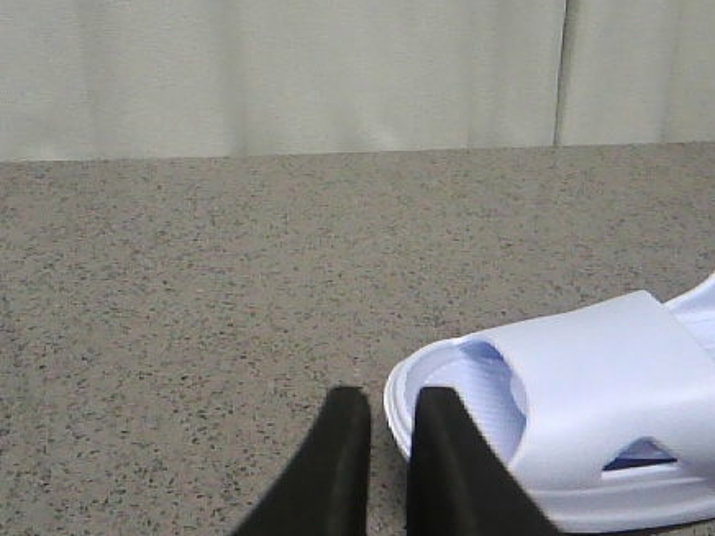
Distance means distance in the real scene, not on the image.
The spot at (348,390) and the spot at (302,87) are 20.2 in apart.
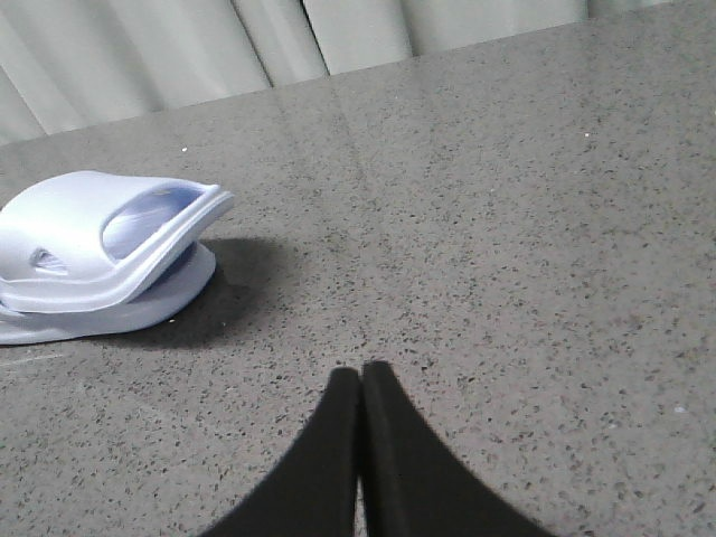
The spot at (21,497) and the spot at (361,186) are 10.6 in apart.
